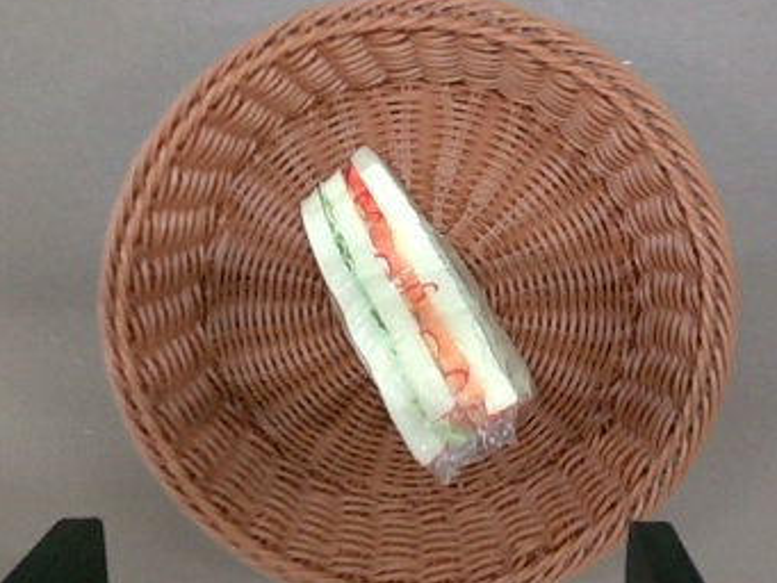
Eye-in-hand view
**Question:** Gust hitting the reddish-brown round wicker basket near [194, 354] on its centre-facing side: would it move right or left in the photo?
**Answer:** Left.

**Question:** If a curtain were drawn across the photo starting from the left edge, would the reddish-brown round wicker basket near [194, 354] be hidden before the centre is?
**Answer:** Yes.

